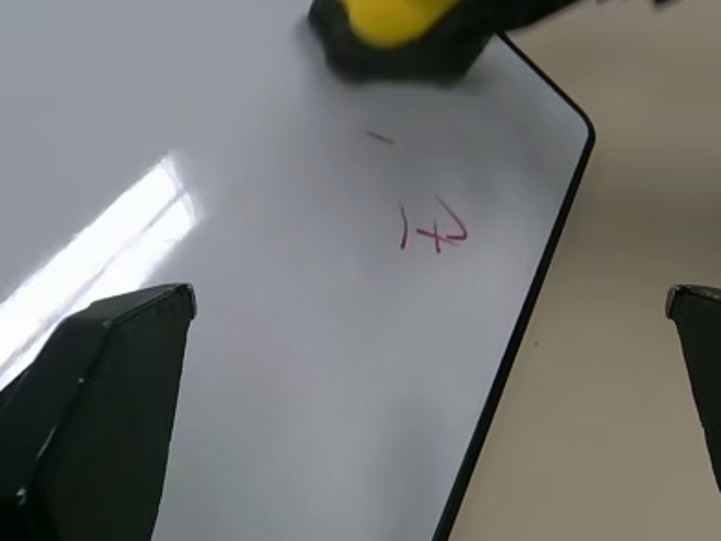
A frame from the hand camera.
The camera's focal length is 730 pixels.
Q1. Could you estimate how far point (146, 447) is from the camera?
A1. That's 85 millimetres.

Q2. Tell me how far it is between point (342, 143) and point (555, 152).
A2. approx 116 millimetres

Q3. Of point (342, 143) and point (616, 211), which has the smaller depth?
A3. Point (342, 143) sits closer.

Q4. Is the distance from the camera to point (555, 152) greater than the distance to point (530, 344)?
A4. Yes.

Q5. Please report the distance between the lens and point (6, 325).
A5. 167 millimetres.

